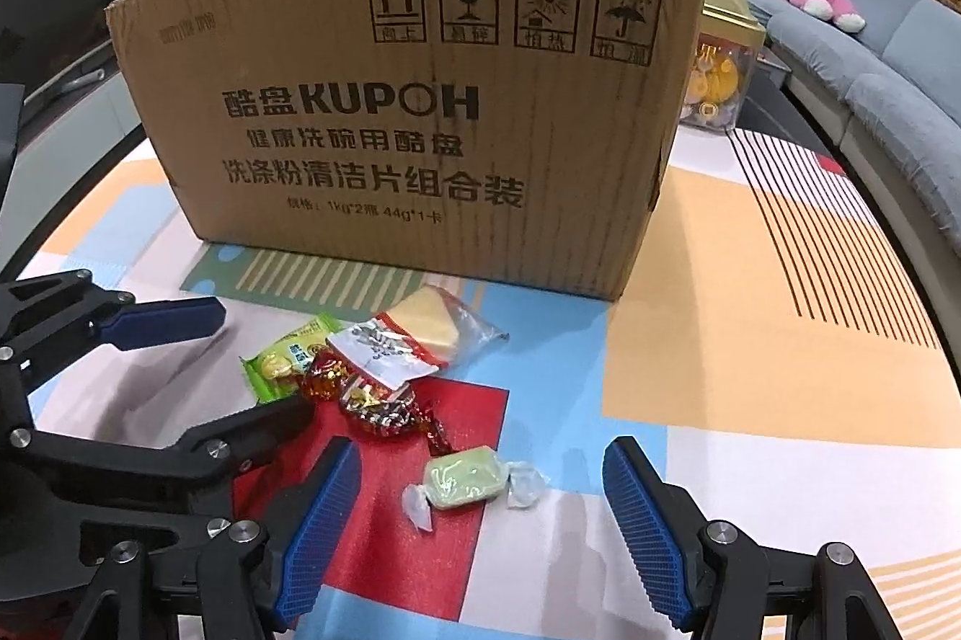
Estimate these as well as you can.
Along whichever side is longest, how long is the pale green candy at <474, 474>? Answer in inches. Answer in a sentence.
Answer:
My estimate is 1.1 inches.
